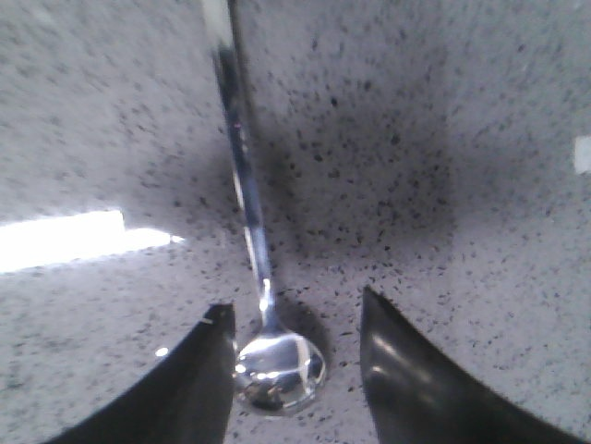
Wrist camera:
- Which is nearest the camera out of point <521, 380> and point <82, 365>?
= point <82, 365>
- distance camera point <118, 429>
Report lengths in cm.
= 6.5
- Need depth of point <248, 302> from the camera. Report lengths in cm.
= 17.6
- Tell me the distance from the viewpoint to point <204, 169>. Report lengths in cm.
= 16.2
